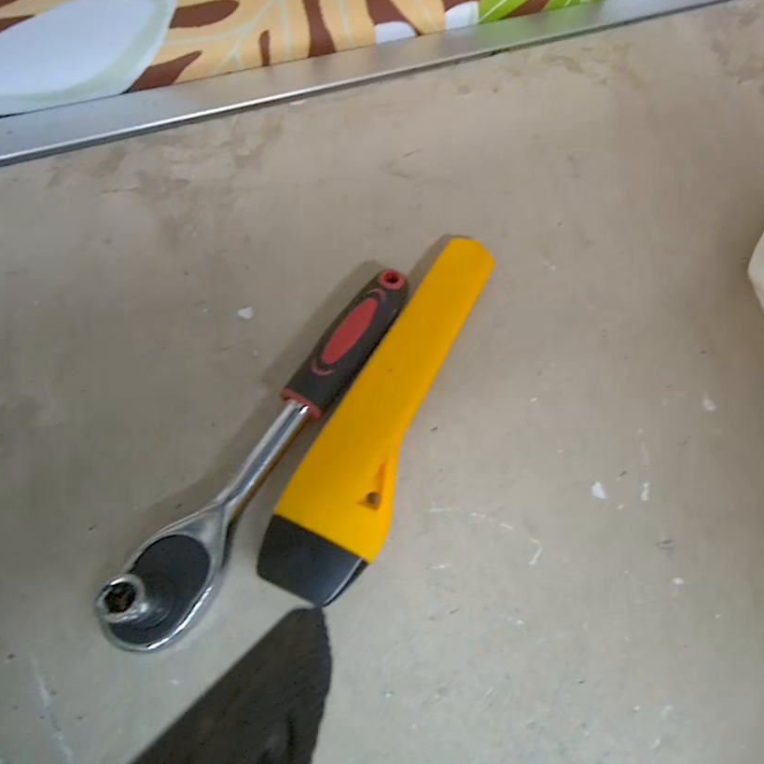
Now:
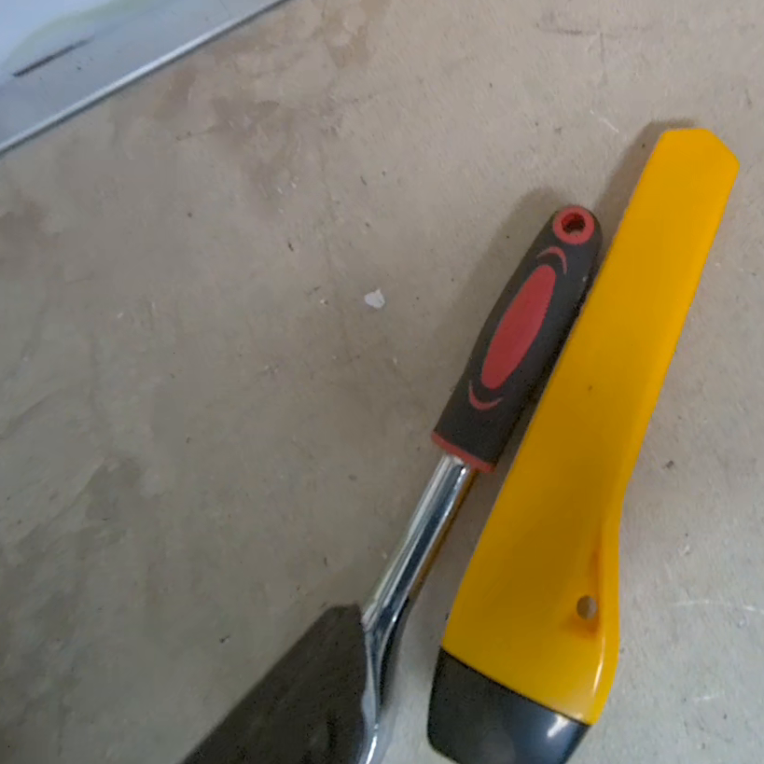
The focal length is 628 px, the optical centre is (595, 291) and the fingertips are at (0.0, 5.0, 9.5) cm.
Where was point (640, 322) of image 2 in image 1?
[426, 338]
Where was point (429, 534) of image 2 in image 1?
[271, 451]
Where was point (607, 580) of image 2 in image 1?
[388, 482]
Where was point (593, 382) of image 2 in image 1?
[392, 367]
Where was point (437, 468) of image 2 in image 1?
[280, 414]
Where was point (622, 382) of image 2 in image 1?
[411, 368]
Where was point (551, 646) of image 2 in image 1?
[348, 514]
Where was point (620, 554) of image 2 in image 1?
[398, 472]
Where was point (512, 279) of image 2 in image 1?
[348, 306]
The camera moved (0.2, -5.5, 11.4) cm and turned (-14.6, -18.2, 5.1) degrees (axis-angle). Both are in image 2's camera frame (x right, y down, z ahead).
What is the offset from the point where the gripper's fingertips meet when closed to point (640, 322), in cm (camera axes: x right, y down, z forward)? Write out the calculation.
In image 1: (426, 338)
Lens distortion: small
With the camera's turn undone = (426, 338) rotated by (14.6, 18.2, -5.1) degrees = (627, 182)
Shift in y = 182 - 322 = -140 px
Pixels from centre = 182 - 291 = -109 px
Depth = (focal length · move down - pixels from centre · move ahead) / shift = (628 · (-5.5) - (-109) · 11.4) / (-140) = (-3454 - (-1242.6)) / (-140) = -2211.4 / (-140) = 15.8 cm
Right of the camera = (x - centre x) · depth / focal length = (640 - 595) · 15.8 / 628 = 1.1 cm
Down from the camera = (y - centre y) · depth / focal length = (322 - 291) · 15.8 / 628 = 0.8 cm
From the fingertips = (right, down, depth) - fingertips = (1.1, 0.8, 15.8) - (0.0, 5.0, 9.5) = (1.1, -4.2, 6.3) cm
Would closing now pinch that exact spot? no
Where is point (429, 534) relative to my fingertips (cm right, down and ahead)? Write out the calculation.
In image 1: (271, 451)
Lens distortion: small
With the camera's turn undone = (271, 451) rotated by (14.6, 18.2, -5.1) degrees = (508, 296)
Shift in y = 296 - 534 = -238 px
Pixels from centre = 296 - 291 = 5 px
Depth = (focal length · move down - pixels from centre · move ahead) / shift = (628 · (-5.5) - 5 · 11.4) / (-238) = (-3454 - 57) / (-238) = -3511 / (-238) = 14.8 cm
Right of the camera ≈ -3.9 cm
Down from the camera ≈ 5.3 cm
From the fingertips = (right, down, depth) - fingertips = (-3.9, 5.3, 14.8) - (0.0, 5.0, 9.5) = (-3.9, 0.3, 5.3) cm
Would closing now pinch that exact spot? no
